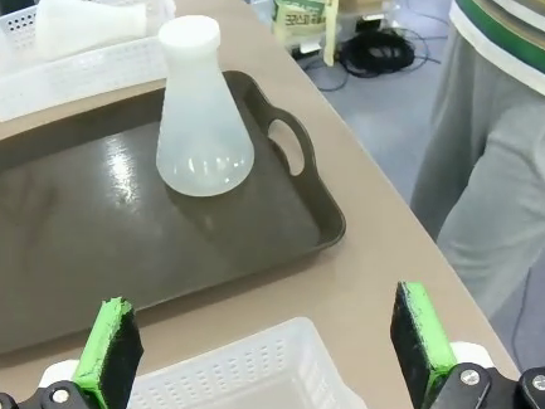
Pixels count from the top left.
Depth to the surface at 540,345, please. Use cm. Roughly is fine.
119 cm
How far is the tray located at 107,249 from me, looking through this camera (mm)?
427 mm
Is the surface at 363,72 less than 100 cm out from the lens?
no
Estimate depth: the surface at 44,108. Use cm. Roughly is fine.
56 cm
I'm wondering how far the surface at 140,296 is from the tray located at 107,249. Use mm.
65 mm
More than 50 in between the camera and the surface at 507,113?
no
